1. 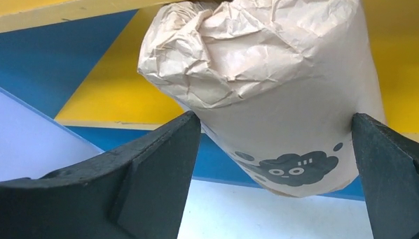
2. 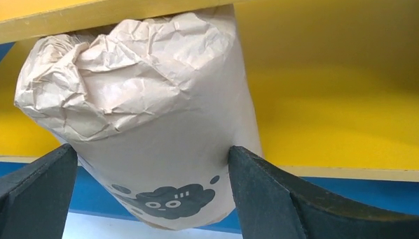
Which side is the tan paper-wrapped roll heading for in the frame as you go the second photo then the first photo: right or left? right
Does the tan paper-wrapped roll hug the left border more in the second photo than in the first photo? yes
